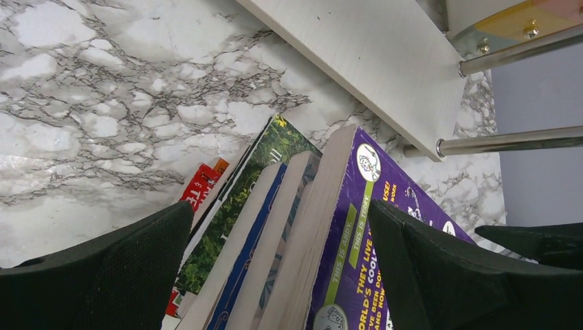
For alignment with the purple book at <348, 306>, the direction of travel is right.
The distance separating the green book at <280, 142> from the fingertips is 0.109 m.
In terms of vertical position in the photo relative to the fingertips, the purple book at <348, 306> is further down.
